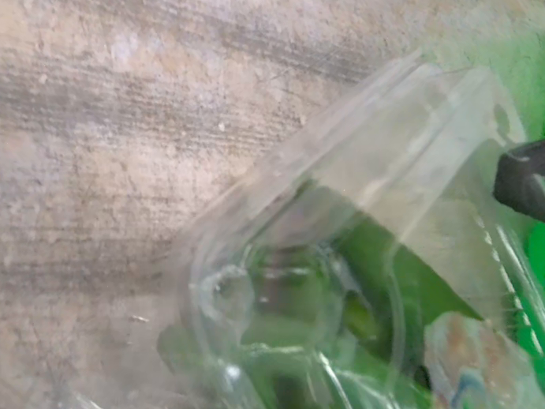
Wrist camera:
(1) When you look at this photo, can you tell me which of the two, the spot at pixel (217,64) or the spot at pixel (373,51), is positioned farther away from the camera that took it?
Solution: The spot at pixel (373,51)
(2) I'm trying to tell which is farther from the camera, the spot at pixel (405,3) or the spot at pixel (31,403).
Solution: The spot at pixel (405,3)
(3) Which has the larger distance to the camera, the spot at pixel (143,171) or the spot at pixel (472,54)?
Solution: The spot at pixel (472,54)
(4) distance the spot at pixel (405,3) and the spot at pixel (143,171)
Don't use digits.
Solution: Twenty centimetres
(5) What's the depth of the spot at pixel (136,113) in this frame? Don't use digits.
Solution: Sixteen centimetres
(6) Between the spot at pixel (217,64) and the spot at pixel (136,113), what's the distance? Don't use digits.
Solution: Four centimetres
